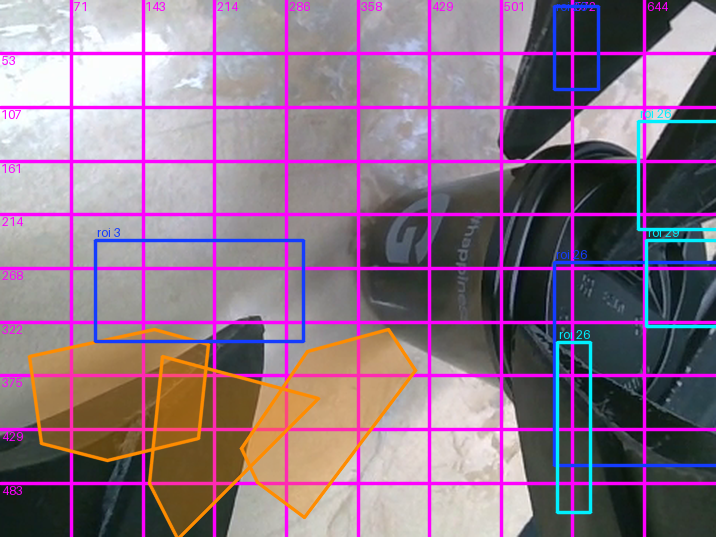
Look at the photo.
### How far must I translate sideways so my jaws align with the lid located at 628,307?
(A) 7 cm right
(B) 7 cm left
(A) 7 cm right

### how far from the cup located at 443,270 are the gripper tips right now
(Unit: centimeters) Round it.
4 cm

